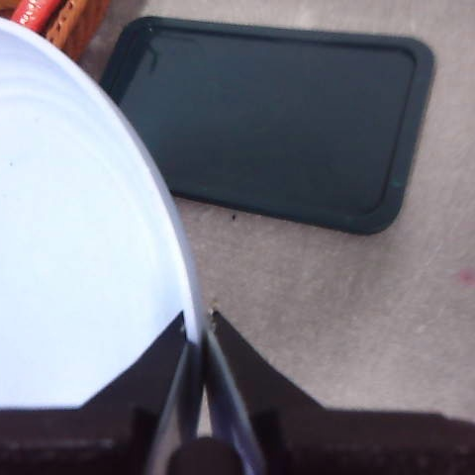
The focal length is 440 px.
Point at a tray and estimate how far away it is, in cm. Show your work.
Pixel: (270, 113)
Edge pixels: (101, 79), (416, 142)
Apparent size = √((416 − 101)² + (142 − 79)²) = 321 px
True size ≈ 27.6 cm
Distance from the camera = focal length × true size ÷ apparent size = 440 × 27.6 ÷ 321 = 37.8 cm
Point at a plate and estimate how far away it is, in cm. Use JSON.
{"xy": [24, 228], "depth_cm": 17.7}
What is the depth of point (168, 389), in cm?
8.6
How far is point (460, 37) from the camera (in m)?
0.34
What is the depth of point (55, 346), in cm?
17.9
